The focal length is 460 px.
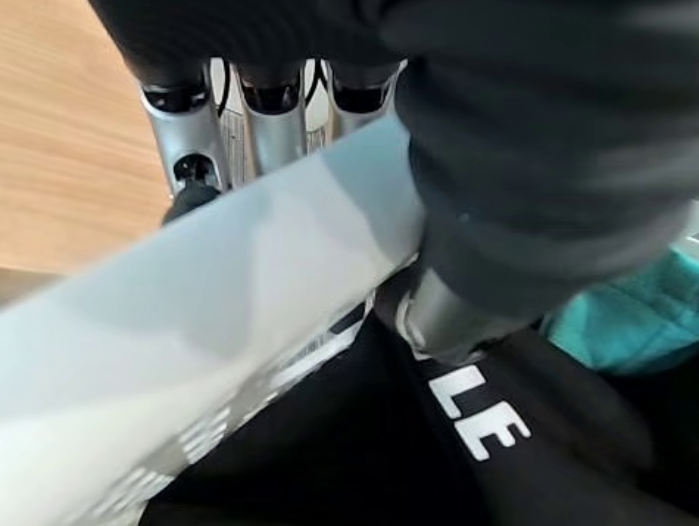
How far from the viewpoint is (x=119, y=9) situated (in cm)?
5.7

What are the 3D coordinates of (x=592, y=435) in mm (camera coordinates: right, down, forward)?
(86, 61, 170)

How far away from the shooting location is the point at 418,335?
0.106 metres

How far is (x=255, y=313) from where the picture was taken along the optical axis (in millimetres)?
73

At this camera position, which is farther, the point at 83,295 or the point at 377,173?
the point at 377,173

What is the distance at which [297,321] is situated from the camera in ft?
0.255

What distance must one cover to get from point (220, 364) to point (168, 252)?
1.9cm

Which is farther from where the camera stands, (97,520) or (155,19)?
(97,520)

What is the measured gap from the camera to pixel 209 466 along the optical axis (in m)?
0.171

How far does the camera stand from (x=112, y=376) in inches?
2.48

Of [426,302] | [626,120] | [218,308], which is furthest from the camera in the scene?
[426,302]

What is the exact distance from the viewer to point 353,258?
0.267 ft

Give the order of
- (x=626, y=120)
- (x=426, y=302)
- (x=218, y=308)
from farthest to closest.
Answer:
(x=426, y=302) → (x=218, y=308) → (x=626, y=120)

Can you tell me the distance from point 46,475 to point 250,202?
47 mm

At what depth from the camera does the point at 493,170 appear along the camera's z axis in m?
0.057

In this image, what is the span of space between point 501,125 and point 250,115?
98 mm

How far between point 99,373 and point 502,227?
6.0 centimetres

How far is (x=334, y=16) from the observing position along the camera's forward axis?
0.177 feet

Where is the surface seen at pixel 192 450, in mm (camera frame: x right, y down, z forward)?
(-36, 42, 103)

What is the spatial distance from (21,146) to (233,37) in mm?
283

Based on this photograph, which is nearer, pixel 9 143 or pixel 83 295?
pixel 83 295

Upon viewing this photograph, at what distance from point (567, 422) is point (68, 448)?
16.2cm

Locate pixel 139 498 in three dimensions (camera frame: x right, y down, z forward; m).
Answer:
(-0.054, 0.060, 0.116)
